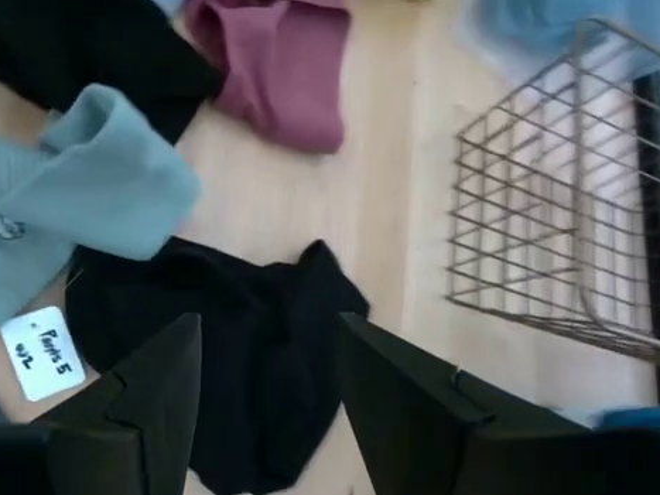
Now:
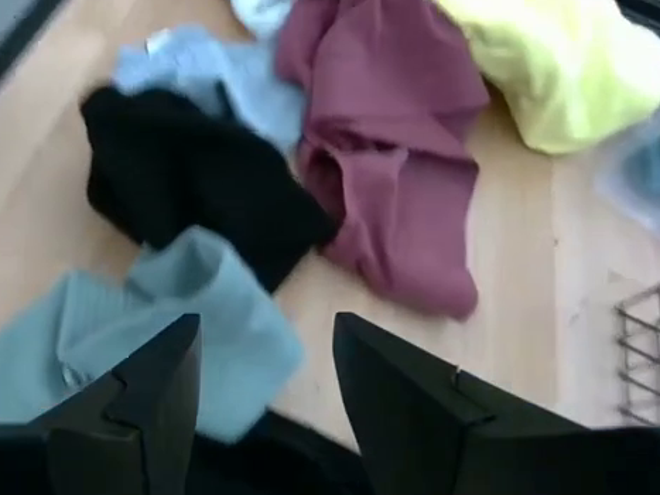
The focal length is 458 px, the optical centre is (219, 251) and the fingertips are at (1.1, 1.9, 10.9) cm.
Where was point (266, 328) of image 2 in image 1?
[163, 167]
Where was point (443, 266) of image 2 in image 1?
[319, 109]
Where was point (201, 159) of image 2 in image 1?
[90, 19]
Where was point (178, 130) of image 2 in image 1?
out of view
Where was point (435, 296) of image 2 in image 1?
[313, 136]
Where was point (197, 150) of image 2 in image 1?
[85, 10]
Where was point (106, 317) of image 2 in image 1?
[26, 172]
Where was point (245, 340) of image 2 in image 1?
[143, 178]
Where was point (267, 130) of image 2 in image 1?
out of view
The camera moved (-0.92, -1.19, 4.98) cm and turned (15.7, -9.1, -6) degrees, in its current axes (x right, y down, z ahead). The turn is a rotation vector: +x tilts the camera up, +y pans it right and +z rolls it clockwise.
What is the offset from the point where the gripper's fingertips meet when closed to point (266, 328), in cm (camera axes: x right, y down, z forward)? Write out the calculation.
Match in image 1: (163, 167)
Lens distortion: small
Corrected for the turn = (163, 167) rotated by (-15.7, 9.1, 6) degrees = (239, 292)
Disparity in y = 292 − 328 = -36 px
Pixels from centre = 292 − 251 = 41 px
Depth = (focal length × move down − pixels from centre × move ahead) / disparity = (458 × (-1.19) − 41 × 4.98) / (-36) = (-545.02 − 204.18) / (-36) = -749.2 / (-36) = 20.8 cm
Right of the camera = (x − centre x) × depth / focal length = (266 − 219) × 20.8 / 458 = 2.1 cm
Down from the camera = (y − centre y) × depth / focal length = (328 − 251) × 20.8 / 458 = 3.5 cm
Offset = (right, down, depth) − fingertips = (2.1, 3.5, 20.8) − (1.1, 1.9, 10.9) = (1.0, 1.6, 9.9) cm
Between the fingers? no
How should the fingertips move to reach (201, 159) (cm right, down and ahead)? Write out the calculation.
Match in image 1: (90, 19)
Lens distortion: small, but there's too little parallax to triangulate reliably
Estimated depth ≈ 22.9 cm
Right of the camera = (x − centre x) × depth / focal length = (201 − 219) × 22.9 / 458 = -0.9 cm
Down from the camera = (y − centre y) × depth / focal length = (159 − 251) × 22.9 / 458 = -4.6 cm
Offset = (right, down, depth) − fingertips = (-0.9, -4.6, 22.9) − (1.1, 1.9, 10.9) = (-2.0, -6.5, 12.0) cm
Between the fingers? no
